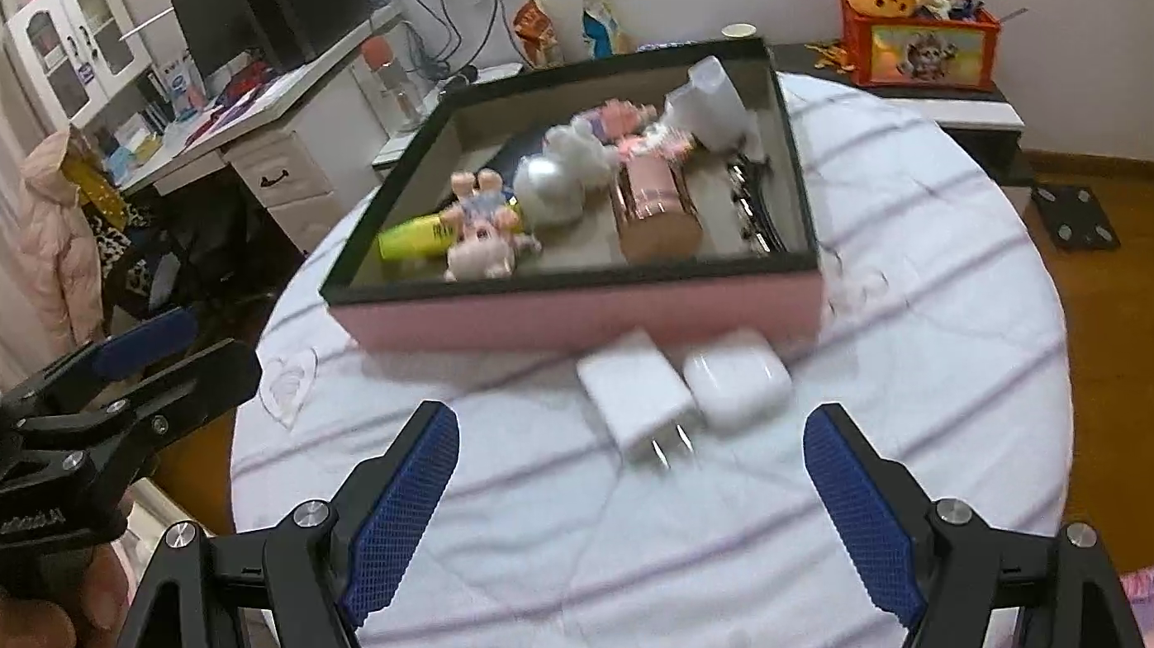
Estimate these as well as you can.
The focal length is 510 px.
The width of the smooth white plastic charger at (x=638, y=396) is 1.6 in.
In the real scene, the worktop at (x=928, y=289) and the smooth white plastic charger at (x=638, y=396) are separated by 6.4 in, point to point.
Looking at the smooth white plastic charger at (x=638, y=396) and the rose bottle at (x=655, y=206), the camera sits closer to the smooth white plastic charger.
